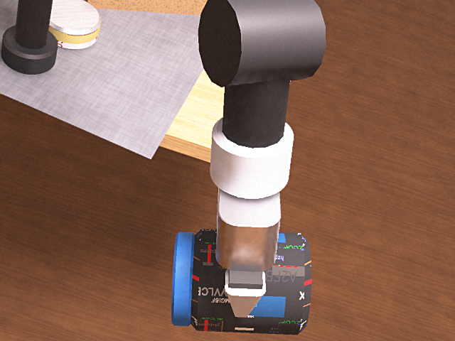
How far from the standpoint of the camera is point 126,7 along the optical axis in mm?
1218

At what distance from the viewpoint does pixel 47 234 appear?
1.697 metres

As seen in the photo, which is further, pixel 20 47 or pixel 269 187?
pixel 20 47

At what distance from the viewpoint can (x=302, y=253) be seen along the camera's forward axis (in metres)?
0.600

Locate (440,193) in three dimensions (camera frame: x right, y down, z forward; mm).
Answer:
(583, 63, 2150)

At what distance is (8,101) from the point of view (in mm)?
1930

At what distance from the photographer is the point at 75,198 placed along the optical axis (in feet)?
5.858

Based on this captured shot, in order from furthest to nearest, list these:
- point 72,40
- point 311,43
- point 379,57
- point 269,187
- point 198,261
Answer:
point 379,57 > point 72,40 > point 198,261 > point 269,187 > point 311,43

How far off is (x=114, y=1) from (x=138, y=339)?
2.337 feet

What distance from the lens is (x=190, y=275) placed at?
0.592m

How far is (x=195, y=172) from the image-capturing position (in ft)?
6.386

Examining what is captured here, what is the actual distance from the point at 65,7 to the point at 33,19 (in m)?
0.123

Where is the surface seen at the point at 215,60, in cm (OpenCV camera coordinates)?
(-0.7, -6.9, 48.9)

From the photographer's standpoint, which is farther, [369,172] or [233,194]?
[369,172]

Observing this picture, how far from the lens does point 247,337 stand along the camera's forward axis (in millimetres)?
1662

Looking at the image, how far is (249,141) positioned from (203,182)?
1.413 metres

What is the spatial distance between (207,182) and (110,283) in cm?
39.7
